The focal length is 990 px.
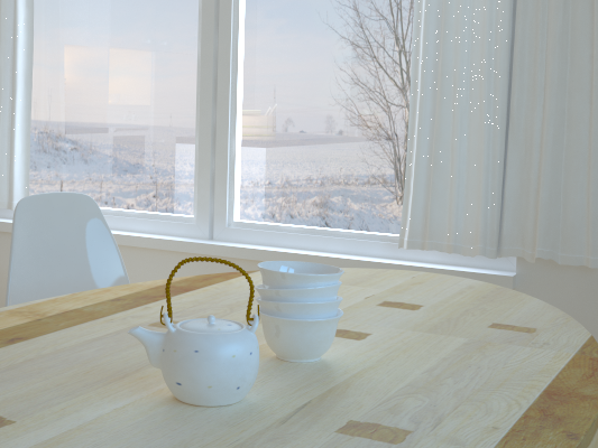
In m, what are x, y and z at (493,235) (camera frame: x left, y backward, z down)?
(-0.71, -3.72, 0.04)

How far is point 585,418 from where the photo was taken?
4.89 feet

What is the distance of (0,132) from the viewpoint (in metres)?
4.70

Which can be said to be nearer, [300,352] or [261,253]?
[300,352]

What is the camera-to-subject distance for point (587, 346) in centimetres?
193

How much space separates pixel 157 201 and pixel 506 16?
1829 mm

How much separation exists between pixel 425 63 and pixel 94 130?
1733 mm

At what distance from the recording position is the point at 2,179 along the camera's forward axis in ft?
15.5

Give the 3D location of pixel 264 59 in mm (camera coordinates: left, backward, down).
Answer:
(151, -4293, -717)

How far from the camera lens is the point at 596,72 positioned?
11.7 ft

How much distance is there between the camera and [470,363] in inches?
69.7

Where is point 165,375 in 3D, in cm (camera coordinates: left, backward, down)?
(20, -147, 22)

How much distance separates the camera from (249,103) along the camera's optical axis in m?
4.35

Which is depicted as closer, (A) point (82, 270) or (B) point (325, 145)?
(A) point (82, 270)

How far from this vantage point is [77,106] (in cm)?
474

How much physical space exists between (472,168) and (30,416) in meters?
2.61

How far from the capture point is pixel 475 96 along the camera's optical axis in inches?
147

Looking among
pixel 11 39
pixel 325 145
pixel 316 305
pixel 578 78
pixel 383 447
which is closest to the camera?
pixel 383 447

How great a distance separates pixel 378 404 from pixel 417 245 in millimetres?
2406

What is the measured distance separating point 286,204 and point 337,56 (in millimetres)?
675

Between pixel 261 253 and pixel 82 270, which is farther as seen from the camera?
pixel 261 253

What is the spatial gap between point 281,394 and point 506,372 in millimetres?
418

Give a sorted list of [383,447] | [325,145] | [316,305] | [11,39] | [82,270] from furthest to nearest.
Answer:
[11,39], [325,145], [82,270], [316,305], [383,447]
